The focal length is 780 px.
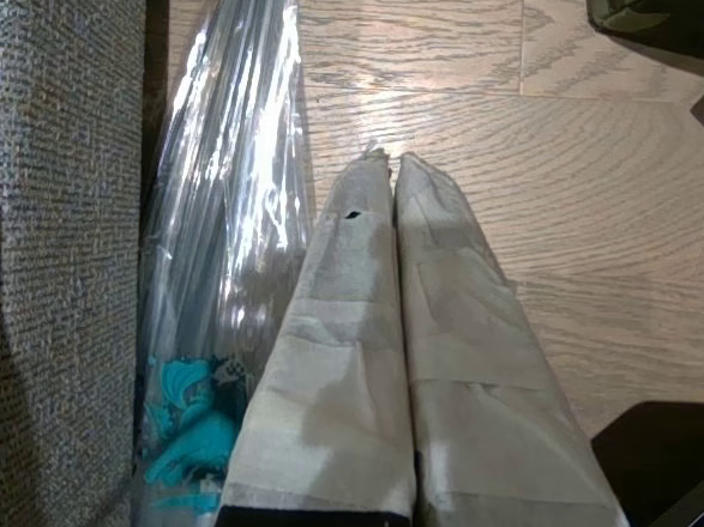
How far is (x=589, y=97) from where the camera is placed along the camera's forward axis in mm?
578

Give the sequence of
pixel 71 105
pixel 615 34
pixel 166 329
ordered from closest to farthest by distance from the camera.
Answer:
1. pixel 71 105
2. pixel 166 329
3. pixel 615 34

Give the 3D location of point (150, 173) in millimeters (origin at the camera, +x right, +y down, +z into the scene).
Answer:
(-148, -66, 560)

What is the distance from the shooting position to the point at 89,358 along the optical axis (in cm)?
36.9

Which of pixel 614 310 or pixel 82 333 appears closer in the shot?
pixel 82 333

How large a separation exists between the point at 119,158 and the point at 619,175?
36.7 centimetres

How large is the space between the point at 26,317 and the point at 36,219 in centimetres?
3.8

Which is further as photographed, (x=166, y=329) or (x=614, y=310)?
(x=614, y=310)

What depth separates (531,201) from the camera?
0.58 meters

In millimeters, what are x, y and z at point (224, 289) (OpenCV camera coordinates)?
(-85, 17, 511)

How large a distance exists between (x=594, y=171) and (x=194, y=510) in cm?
36.8

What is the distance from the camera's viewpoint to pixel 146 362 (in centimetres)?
50.5

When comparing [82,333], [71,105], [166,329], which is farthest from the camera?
[166,329]

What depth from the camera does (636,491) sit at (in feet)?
2.02

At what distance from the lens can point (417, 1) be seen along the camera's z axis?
1.870 ft

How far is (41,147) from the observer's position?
29.6 centimetres

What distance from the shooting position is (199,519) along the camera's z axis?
1.646 feet

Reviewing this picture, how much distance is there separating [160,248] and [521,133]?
0.28 m

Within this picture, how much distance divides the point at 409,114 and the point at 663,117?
7.37 inches

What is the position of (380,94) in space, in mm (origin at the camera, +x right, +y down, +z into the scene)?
(20, -127, 575)

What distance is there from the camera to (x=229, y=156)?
1.745ft

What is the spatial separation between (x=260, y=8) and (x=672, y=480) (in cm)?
46.8

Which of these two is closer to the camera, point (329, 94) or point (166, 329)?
point (166, 329)
